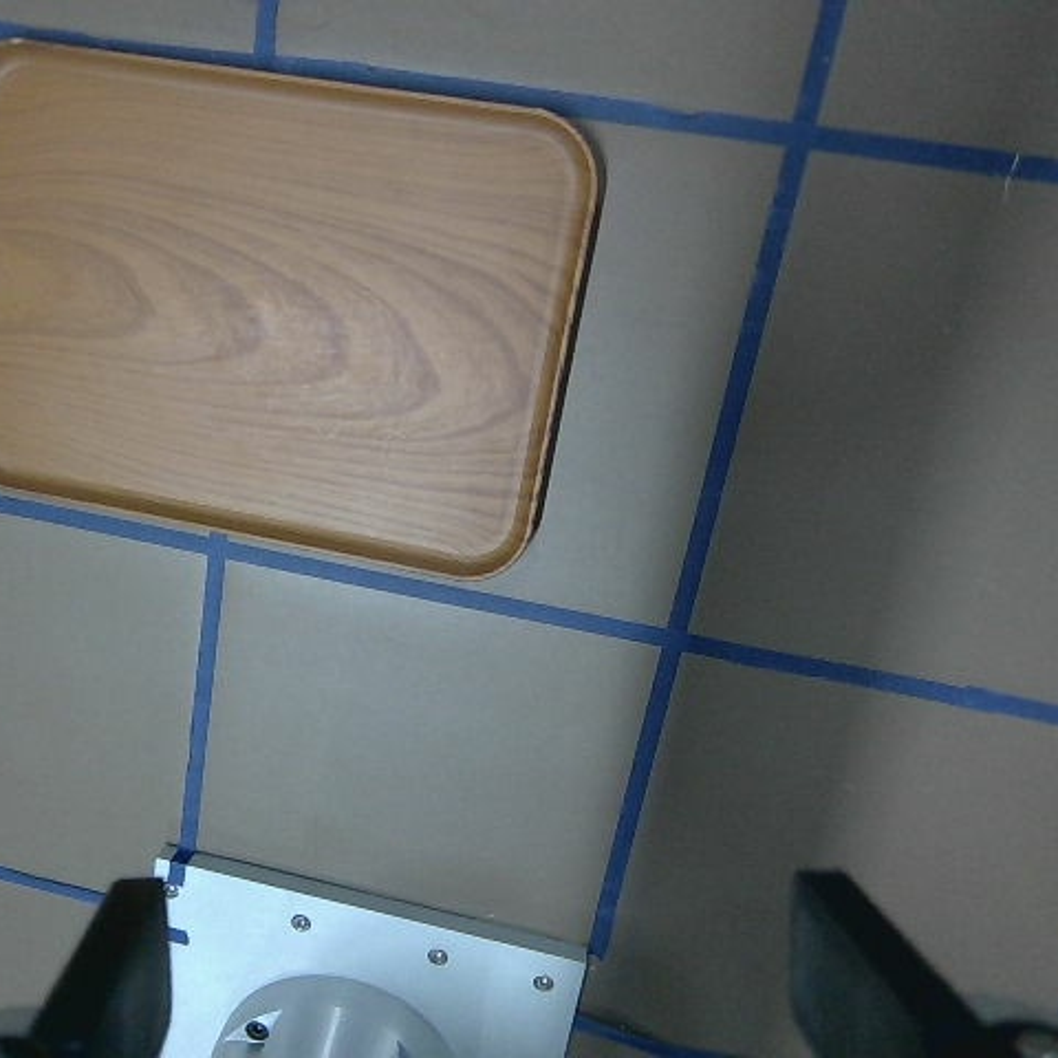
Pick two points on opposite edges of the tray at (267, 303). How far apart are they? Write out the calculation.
True size ≈ 22.1 cm
Opposite edges: (224, 529), (288, 78)
Size in the image = √((288 − 224)² + (529 − 78)²) = 456 px
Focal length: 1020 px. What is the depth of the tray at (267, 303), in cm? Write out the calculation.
Distance = focal length × true size ÷ size in the image = 1020 × 22.1 ÷ 456 = 49.4 cm
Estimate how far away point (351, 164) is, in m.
0.47
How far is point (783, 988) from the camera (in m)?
0.55
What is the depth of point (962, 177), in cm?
42.8
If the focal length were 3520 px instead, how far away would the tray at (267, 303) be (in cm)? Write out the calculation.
Distance = focal length × true size ÷ size in the image = 3520 × 22.1 ÷ 456 = 170.6 cm
